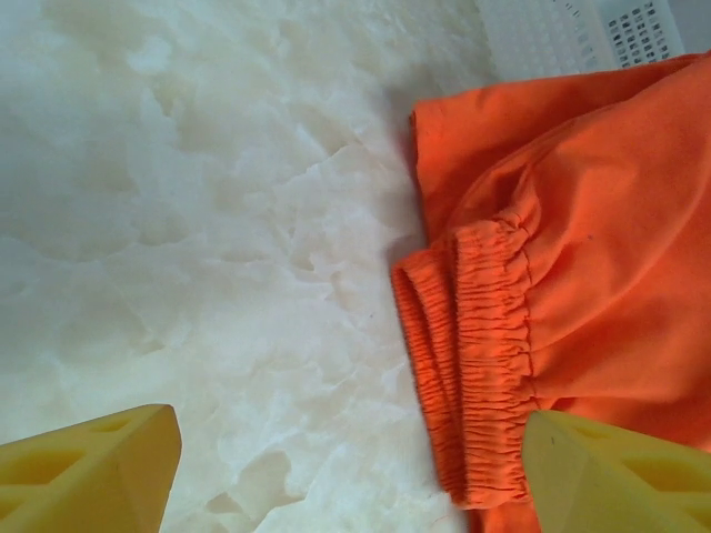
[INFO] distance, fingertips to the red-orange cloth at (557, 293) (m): 0.190
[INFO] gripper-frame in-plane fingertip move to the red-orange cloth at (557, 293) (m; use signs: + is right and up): (0.115, -0.046)
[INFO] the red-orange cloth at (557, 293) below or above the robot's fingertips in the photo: above
